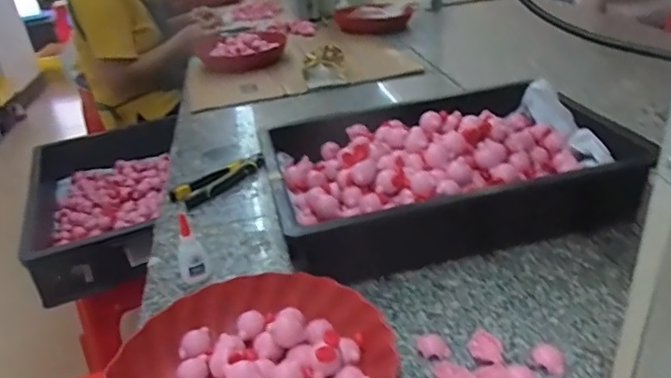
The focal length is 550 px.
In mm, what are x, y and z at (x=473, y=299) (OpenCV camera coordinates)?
(144, 115, 569)

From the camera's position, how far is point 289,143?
2.622 feet

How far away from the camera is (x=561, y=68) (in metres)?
1.142

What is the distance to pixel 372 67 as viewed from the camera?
1214mm

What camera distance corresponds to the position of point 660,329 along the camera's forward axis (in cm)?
36.4

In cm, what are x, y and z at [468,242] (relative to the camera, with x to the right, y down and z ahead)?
(15.6, 6.3, 64.3)

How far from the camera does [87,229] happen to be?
3.645 feet

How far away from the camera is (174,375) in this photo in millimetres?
500

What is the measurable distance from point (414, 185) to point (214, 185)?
32.6 centimetres

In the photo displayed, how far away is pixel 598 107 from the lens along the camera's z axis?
42.58 inches

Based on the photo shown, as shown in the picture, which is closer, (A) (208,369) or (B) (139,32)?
(A) (208,369)

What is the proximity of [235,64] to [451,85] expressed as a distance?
51.2cm

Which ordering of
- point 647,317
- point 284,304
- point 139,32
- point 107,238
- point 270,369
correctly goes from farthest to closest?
point 139,32 > point 107,238 > point 284,304 > point 270,369 > point 647,317

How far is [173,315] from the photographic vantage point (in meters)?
0.519

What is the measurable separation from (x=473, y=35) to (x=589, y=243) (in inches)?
47.90

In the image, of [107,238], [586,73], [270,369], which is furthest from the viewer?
[586,73]

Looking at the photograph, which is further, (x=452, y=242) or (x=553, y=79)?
(x=553, y=79)

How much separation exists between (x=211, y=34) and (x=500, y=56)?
86.5 centimetres

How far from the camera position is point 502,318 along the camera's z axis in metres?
0.544

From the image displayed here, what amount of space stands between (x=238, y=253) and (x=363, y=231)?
0.619 ft

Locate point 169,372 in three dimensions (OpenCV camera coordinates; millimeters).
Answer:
(-152, 168, 503)

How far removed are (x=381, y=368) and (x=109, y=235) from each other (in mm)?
653

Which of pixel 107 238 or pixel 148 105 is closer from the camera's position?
pixel 107 238
